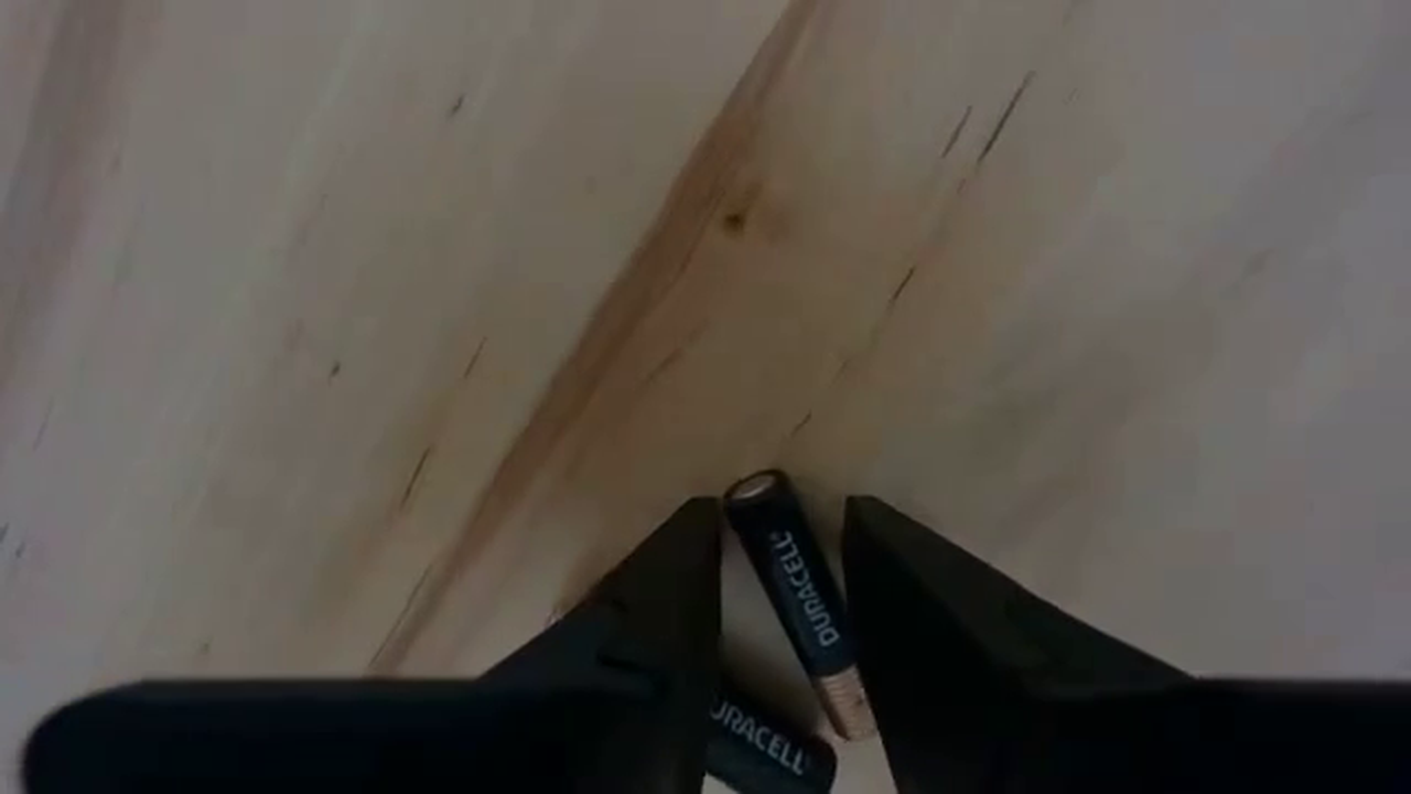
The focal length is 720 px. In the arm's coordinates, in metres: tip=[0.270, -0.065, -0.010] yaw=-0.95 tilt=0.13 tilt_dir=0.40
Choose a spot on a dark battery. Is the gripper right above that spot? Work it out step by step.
Dark battery: pixel (796, 607)
Where the gripper would land: (776, 528)
Gap right in the picture ≈ 0.002 m
Gap up in the picture ≈ -0.006 m
Picture right, in the arm's axes = (cos(yaw), sin(yaw)) = (cos(-0.95), sin(-0.95)) = (0.582, -0.813)
Picture up, in the arm's axes = (-sin(yaw), cos(yaw)) = (0.813, 0.582)
Move = gap right × picture right + gap up × picture up = 0.002 × (0.582, -0.813) + (-0.006) × (0.813, 0.582) = (-0.004, -0.005) m
Target = tip + move = (0.270, -0.065) + (-0.004, -0.005) = (0.266, -0.070) m
Distance to move = √((-0.004)² + (-0.005)²) = 0.006 m
Lined up (within 0.02 m)? 0.006 < 0.02, so yes
